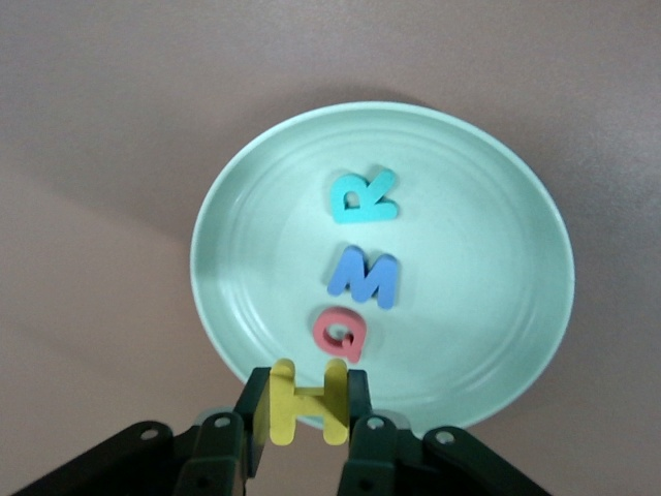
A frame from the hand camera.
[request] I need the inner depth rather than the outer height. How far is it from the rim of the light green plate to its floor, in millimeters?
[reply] Roughly 23 millimetres
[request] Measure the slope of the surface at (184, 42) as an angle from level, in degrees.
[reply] Roughly 0 degrees
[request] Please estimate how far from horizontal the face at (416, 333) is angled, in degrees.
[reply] Roughly 2 degrees
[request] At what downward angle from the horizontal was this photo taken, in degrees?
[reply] Roughly 65 degrees
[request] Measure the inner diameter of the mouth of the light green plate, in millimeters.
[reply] Roughly 186 millimetres
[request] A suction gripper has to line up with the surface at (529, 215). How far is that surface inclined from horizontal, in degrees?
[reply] Roughly 55 degrees
